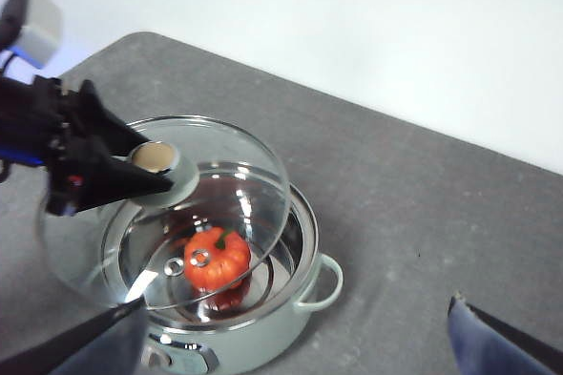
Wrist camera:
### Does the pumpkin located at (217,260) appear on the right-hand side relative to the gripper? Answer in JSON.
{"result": false}

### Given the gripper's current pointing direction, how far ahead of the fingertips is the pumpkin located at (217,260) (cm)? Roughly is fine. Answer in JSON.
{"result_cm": 33}

